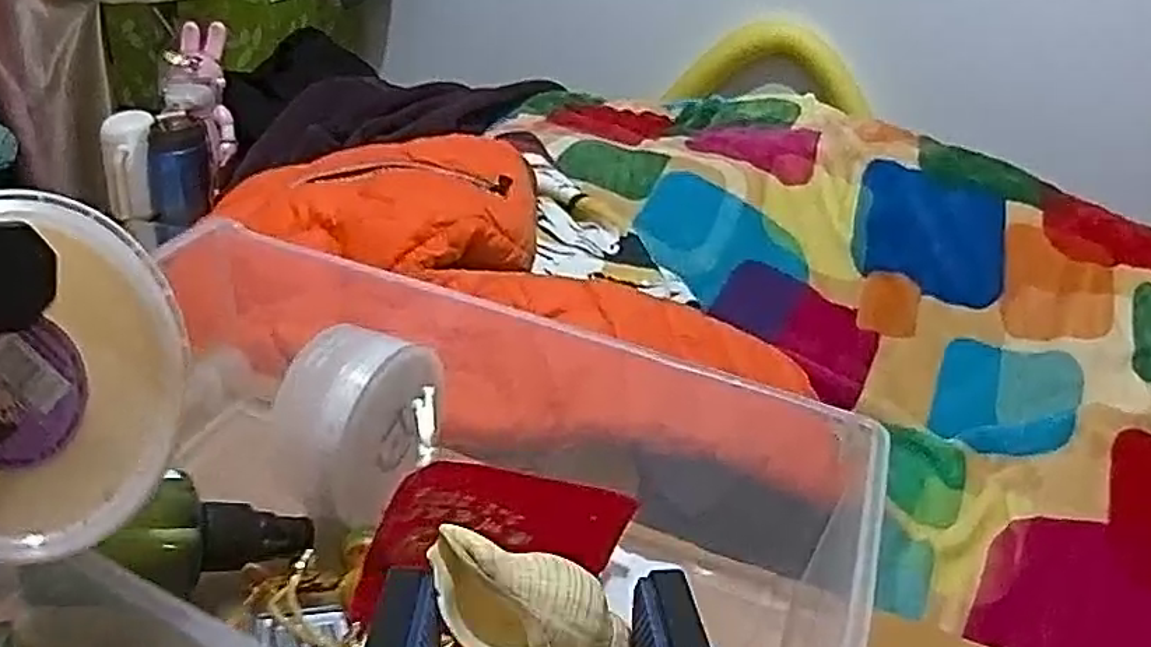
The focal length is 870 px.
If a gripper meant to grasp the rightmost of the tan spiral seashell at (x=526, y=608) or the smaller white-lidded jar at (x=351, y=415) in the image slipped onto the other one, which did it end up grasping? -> the smaller white-lidded jar
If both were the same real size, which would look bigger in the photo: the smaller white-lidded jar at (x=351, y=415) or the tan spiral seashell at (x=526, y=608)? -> the tan spiral seashell
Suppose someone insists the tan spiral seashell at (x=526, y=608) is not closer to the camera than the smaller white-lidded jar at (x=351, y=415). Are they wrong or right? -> wrong
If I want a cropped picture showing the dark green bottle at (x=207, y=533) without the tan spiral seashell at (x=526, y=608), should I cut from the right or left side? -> right
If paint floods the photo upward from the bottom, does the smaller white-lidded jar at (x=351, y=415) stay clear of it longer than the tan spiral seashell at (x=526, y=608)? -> yes
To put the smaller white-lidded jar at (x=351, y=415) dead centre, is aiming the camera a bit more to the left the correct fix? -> yes
